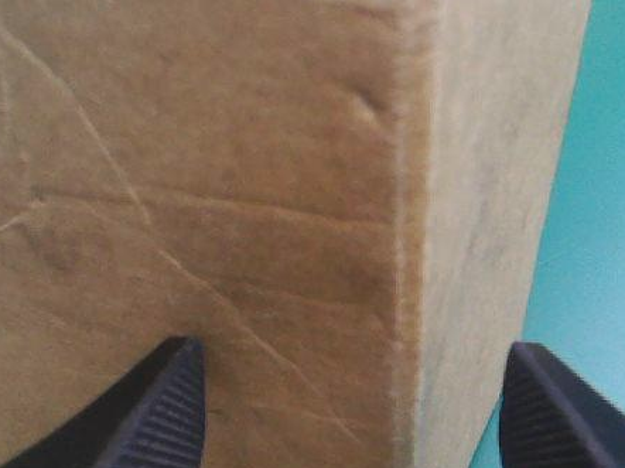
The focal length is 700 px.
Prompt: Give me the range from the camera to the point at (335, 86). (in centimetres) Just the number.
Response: 8.4

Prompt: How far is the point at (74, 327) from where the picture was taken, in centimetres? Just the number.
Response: 13.9

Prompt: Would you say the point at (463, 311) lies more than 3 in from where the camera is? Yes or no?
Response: Yes.

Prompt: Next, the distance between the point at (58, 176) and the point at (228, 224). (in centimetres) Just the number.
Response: 3.1

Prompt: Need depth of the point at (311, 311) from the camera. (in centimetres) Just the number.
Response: 10.9

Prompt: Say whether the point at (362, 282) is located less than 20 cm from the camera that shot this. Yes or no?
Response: Yes.

